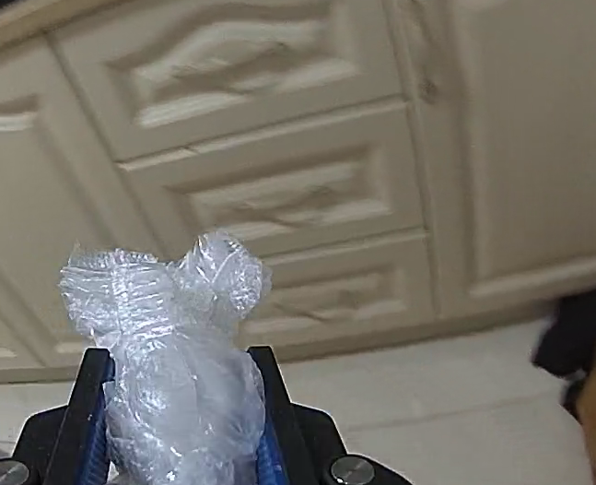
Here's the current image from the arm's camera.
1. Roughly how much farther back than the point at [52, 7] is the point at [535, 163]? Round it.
18 cm
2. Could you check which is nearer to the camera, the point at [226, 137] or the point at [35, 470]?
The point at [35, 470]
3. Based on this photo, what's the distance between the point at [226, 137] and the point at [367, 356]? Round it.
55 cm
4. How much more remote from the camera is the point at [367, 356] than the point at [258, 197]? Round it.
27 cm
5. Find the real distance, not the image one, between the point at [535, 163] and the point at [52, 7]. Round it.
69 cm
